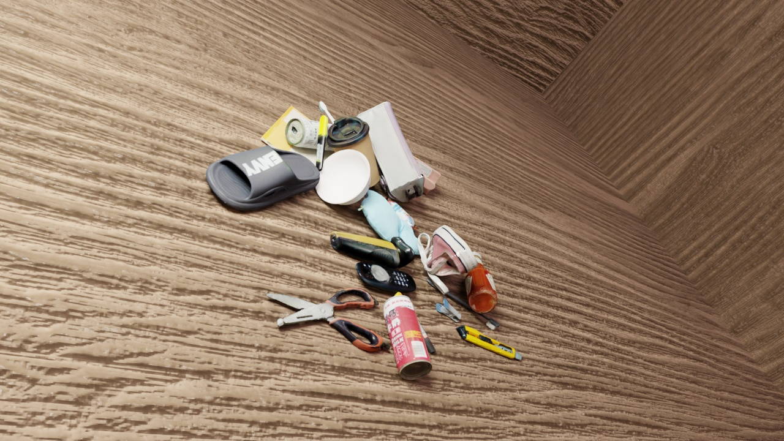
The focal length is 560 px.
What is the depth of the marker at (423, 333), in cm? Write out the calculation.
Opposite edges: (397, 292), (434, 354)
Physical size parallel to the image plane ~ 12.8 cm
Apparent size = sqrt((434 - 397)**2 + (354 - 292)**2) = 72 px
Distance from the camera = focal length * physical size / apparent size = 560 * 12.8 / 72 = 99.6 cm
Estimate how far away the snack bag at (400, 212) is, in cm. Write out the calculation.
Opposite edges: (387, 199), (417, 228)
Physical size parallel to the image plane ~ 9.1 cm
Apparent size = sqrt((417 - 387)**2 + (228 - 199)**2) = 42 px
Distance from the camera = focal length * physical size / apparent size = 560 * 9.1 / 42 = 121.3 cm
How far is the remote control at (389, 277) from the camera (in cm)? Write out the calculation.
Opposite edges: (357, 272), (416, 286)
Physical size parallel to the image plane ~ 11.0 cm
Apparent size = sqrt((416 - 357)**2 + (286 - 272)**2) = 61 px
Distance from the camera = focal length * physical size / apparent size = 560 * 11.0 / 61 = 101.0 cm
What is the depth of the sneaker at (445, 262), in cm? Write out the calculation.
Opposite edges: (424, 232), (460, 274)
Physical size parallel to the image plane ~ 11.1 cm
Apparent size = sqrt((460 - 424)**2 + (274 - 232)**2) = 55 px
Distance from the camera = focal length * physical size / apparent size = 560 * 11.1 / 55 = 113.0 cm
